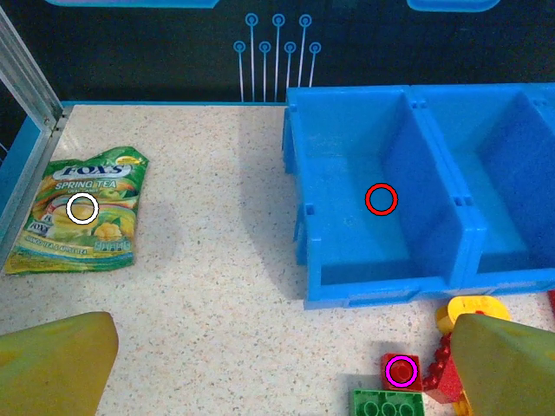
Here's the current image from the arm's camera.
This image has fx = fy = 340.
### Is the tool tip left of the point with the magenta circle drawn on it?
Yes

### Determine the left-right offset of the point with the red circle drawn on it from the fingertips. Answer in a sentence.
My estimate is 13.1 centimetres to the right.

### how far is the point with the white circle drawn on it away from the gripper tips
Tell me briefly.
Looks like 37.9 centimetres.

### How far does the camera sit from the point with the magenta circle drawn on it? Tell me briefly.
Estimated at 32.0 centimetres.

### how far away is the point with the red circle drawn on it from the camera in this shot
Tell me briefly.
44.8 centimetres or so.

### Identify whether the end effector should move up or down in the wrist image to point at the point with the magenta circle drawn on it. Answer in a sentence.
That's a move down.

